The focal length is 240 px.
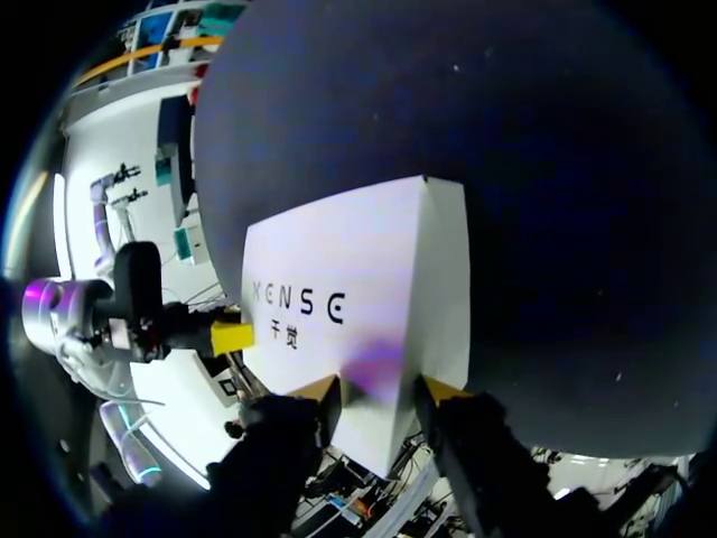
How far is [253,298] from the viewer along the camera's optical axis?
0.19 meters

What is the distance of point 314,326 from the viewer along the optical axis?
0.13 m

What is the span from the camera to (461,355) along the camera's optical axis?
13.3 cm

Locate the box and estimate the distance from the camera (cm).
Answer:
[370,291], 10.1 cm

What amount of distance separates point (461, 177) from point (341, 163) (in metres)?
0.09

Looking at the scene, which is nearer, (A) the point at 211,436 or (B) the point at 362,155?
(B) the point at 362,155

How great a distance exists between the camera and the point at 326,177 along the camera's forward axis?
6.87 inches

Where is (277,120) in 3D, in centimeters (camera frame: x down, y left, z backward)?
(-17.7, 10.3, -18.7)

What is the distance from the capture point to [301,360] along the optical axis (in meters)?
0.14

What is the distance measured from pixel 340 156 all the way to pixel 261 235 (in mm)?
94

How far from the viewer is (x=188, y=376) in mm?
2135

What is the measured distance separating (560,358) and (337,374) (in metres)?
0.13

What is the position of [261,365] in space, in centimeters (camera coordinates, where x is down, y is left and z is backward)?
(6.9, 9.8, -17.9)

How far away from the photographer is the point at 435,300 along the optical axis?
102 mm

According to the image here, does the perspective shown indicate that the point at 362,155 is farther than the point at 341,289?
Yes

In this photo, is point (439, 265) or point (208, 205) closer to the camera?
point (439, 265)

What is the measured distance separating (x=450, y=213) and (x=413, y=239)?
0.099ft

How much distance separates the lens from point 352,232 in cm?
10.9
